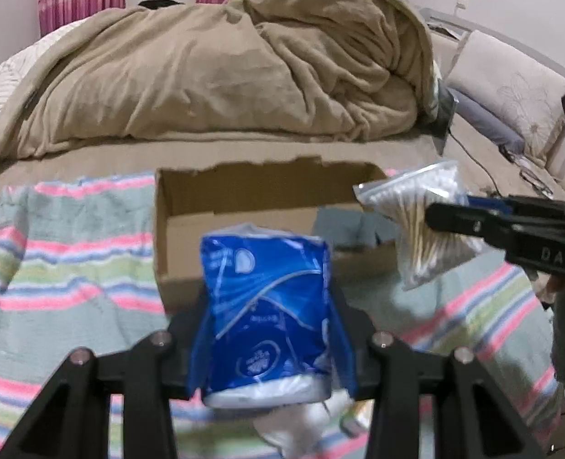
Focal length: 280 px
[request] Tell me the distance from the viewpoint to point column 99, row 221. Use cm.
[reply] around 28.8 centimeters
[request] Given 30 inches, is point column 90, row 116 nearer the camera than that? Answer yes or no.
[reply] yes
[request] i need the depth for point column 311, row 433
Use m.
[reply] around 0.171 meters
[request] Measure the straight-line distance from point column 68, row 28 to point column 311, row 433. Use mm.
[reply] around 811 millimeters
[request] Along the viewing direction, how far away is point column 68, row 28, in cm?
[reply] around 36.4 centimeters
